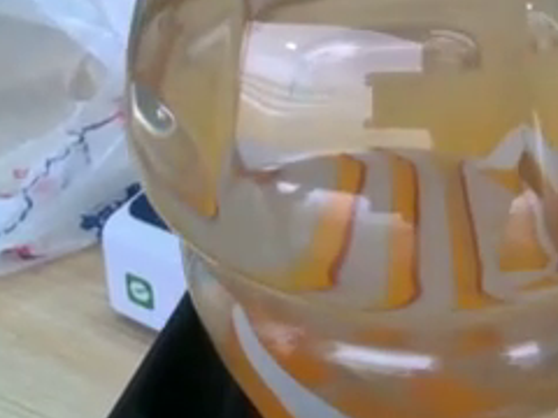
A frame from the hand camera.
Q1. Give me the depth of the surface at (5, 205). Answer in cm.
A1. roughly 44.3 centimeters

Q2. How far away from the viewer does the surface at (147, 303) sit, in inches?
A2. roughly 15.2 inches

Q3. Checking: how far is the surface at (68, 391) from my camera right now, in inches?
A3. roughly 15.0 inches

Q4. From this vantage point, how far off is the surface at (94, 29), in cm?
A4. roughly 60.9 centimeters

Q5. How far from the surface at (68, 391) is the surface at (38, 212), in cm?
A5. roughly 11.0 centimeters

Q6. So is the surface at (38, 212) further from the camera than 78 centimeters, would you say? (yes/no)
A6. no

